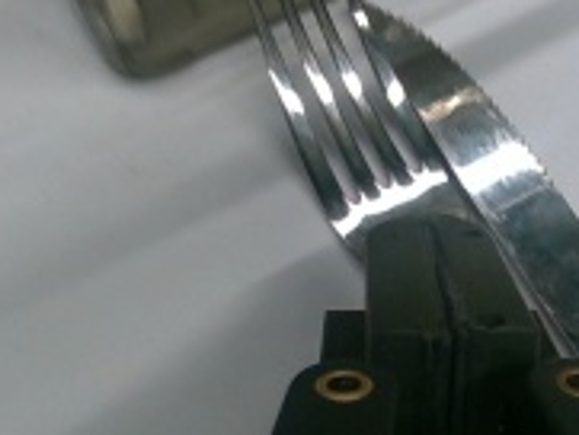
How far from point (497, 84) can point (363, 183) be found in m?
0.042

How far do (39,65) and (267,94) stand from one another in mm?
47

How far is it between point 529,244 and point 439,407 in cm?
3.4

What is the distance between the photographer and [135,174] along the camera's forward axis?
13.3 centimetres

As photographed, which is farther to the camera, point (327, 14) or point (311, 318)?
point (327, 14)

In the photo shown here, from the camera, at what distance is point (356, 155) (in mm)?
121

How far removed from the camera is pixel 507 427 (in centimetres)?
7.3

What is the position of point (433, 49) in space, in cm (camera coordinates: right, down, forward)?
(2.9, -3.4, 13.8)

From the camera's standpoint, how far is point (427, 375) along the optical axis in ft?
0.248

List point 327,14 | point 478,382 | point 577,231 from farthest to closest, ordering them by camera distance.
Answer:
point 327,14, point 577,231, point 478,382

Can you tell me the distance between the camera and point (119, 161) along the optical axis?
135 millimetres

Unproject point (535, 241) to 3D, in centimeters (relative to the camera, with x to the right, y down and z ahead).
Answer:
(3.6, 0.4, 9.9)

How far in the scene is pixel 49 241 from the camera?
12.9 cm

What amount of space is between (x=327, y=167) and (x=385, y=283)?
48mm

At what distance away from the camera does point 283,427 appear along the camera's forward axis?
0.065 metres

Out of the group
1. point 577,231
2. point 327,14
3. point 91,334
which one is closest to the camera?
point 577,231

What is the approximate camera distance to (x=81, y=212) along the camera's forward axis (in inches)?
5.14

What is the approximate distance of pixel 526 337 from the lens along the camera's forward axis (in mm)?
75

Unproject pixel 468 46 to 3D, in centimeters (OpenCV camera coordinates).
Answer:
(3.7, -3.5, 14.1)

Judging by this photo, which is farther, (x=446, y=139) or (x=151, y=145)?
(x=151, y=145)

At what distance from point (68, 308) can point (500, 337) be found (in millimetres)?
78

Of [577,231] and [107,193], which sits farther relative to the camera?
[107,193]
